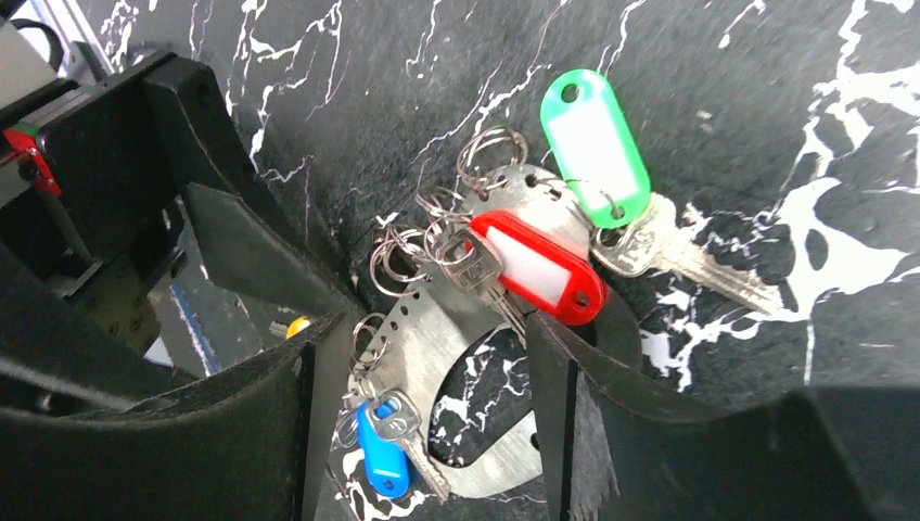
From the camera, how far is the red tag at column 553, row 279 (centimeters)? 14.4 cm
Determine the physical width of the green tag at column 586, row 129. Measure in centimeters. 2.2 cm
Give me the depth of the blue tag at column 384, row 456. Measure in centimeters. 21.1 cm
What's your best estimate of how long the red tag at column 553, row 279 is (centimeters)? 5.1 cm
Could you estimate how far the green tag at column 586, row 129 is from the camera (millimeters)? 136 mm
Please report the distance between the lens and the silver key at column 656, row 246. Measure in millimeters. 134 mm
